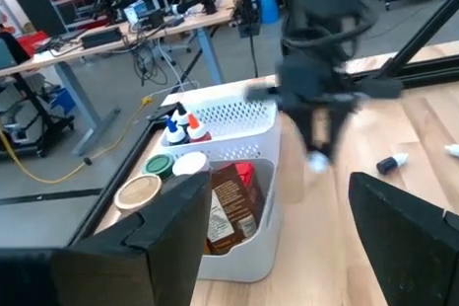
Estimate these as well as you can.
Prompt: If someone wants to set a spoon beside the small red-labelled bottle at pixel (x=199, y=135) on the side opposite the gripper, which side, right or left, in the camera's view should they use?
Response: left

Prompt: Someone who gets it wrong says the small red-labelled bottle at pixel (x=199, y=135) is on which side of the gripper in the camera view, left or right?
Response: right

